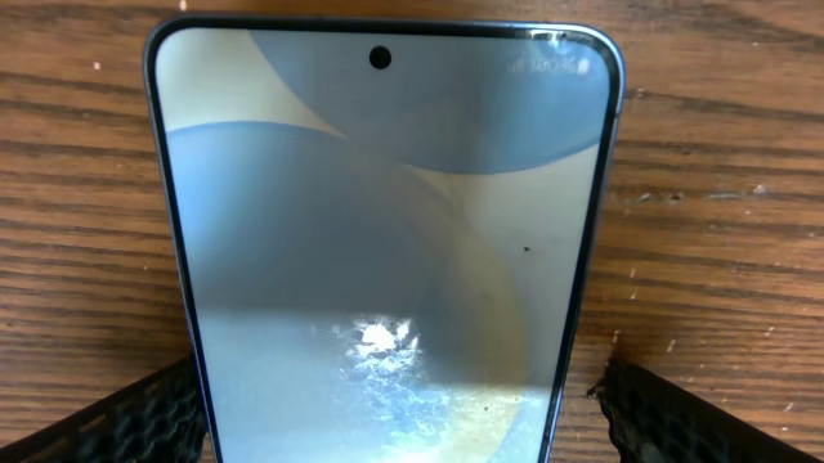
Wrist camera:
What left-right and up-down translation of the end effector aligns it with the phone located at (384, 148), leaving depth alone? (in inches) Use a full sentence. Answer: The horizontal and vertical correction to target the phone is 0.2 inches to the left and 2.1 inches up.
